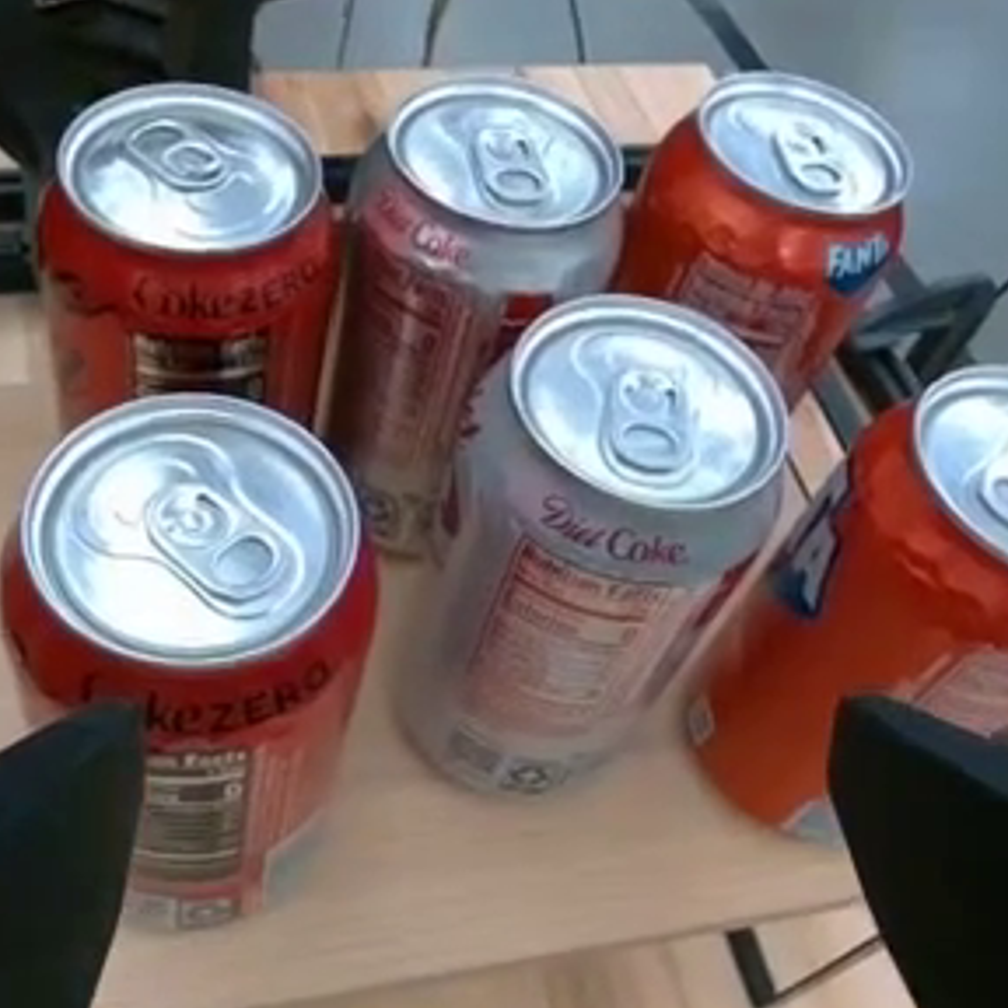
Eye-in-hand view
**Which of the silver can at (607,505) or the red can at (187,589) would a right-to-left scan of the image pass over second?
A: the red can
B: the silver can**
A

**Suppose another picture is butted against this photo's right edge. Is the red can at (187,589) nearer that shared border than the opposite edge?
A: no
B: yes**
A

